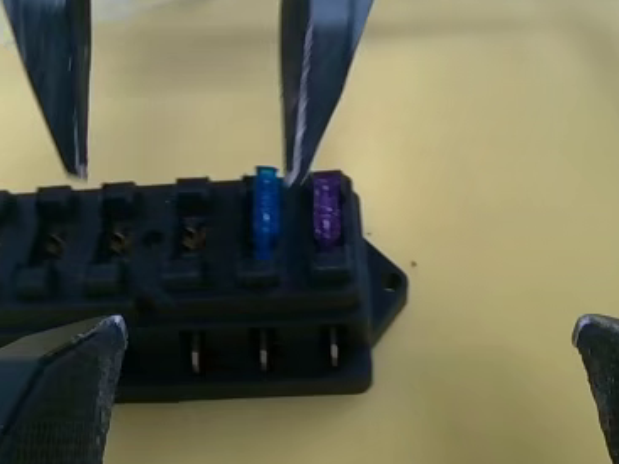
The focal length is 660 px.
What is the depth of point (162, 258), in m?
0.137
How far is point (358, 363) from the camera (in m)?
0.139
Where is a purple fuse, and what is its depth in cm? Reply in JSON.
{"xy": [326, 208], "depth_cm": 13.7}
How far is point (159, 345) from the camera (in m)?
0.139
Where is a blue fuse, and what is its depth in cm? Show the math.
Position in the image: (269, 211)
Edges: (266, 167), (266, 260)
Span in the image = 260 - 167 = 93 px
Physical span ≈ 2.0 cm
Distance = focal length * physical span / span in the image = 660 * 2.0 / 93 = 14.2 cm
